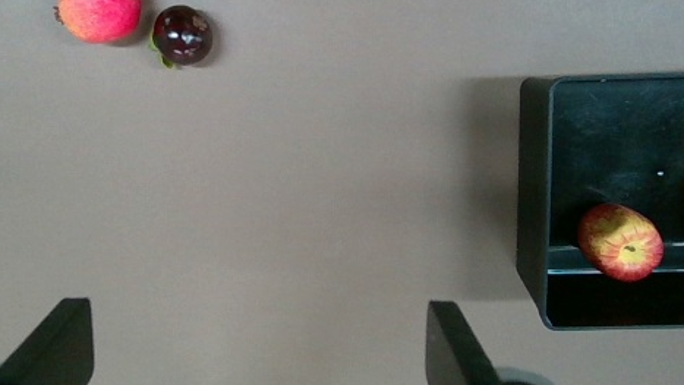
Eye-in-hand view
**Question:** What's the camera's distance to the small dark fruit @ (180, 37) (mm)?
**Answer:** I'd say 556 mm.

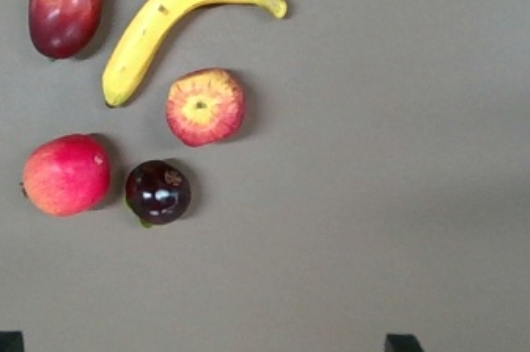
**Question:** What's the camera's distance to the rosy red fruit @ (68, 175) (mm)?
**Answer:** I'd say 547 mm.

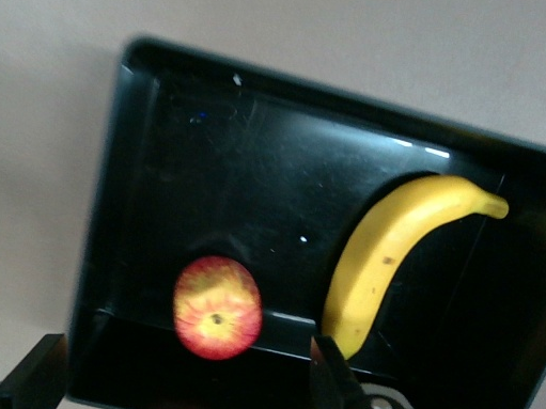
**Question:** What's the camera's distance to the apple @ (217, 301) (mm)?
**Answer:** I'd say 298 mm.

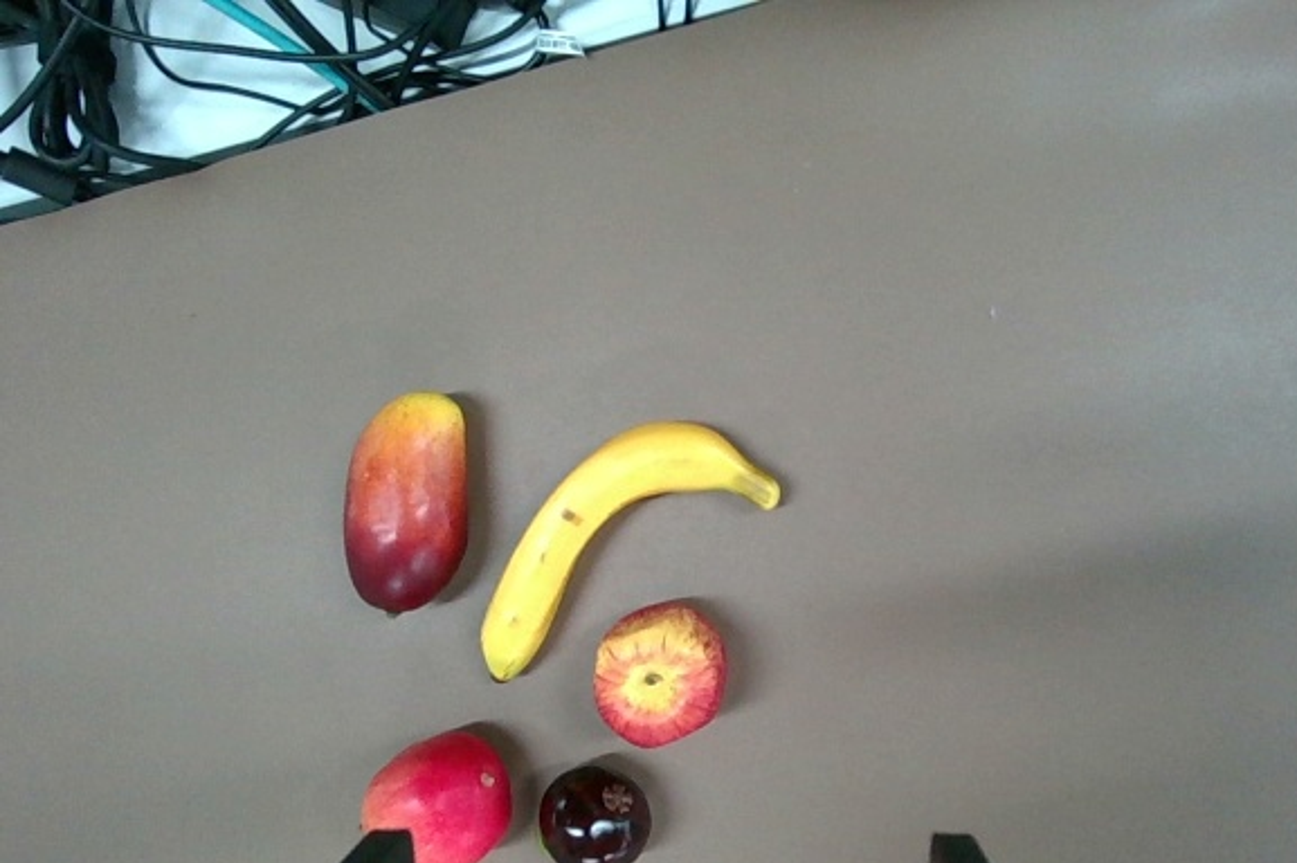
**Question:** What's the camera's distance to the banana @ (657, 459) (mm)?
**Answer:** I'd say 459 mm.

